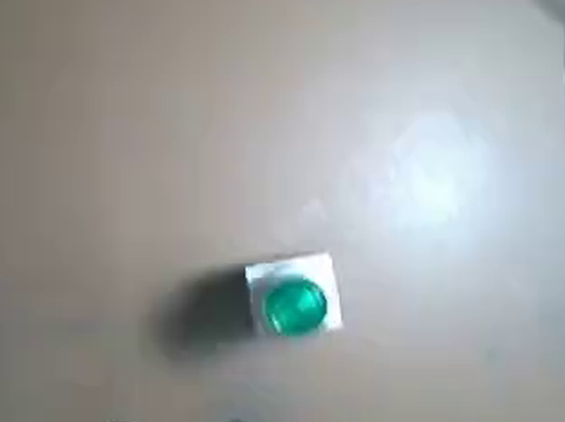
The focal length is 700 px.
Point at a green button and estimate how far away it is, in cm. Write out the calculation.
Position in the image: (295, 307)
Edges: (264, 306), (327, 306)
Size in the image = 327 - 264 = 63 px
Real size: about 2.4 cm
Depth = focal length * real size / size in the image = 700 * 2.4 / 63 = 26.7 cm
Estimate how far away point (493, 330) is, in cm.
33.8
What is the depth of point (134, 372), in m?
0.344
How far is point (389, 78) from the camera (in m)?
0.333
